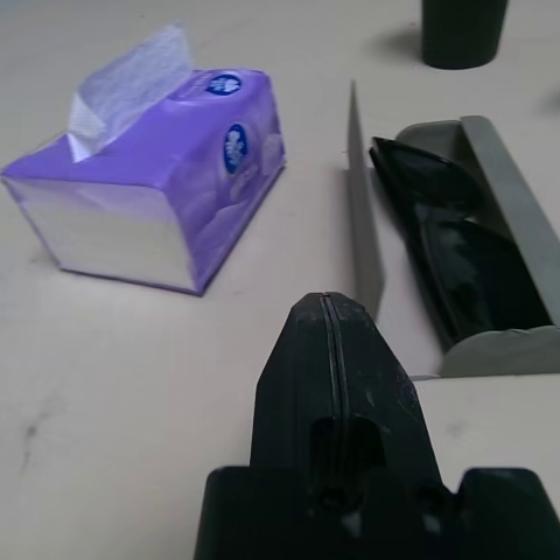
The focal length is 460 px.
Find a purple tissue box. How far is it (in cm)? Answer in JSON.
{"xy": [154, 210], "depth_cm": 19.5}
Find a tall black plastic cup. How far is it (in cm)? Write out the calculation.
Pixel: (462, 29)
Endpoints: (422, 34), (499, 34)
Size in the image = 499 - 422 = 77 px
Physical size ≈ 5.8 cm
Depth = focal length × physical size / size in the image = 460 × 5.8 / 77 = 34.6 cm
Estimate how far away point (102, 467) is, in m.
0.17
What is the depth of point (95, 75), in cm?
20.5
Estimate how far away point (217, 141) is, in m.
0.22
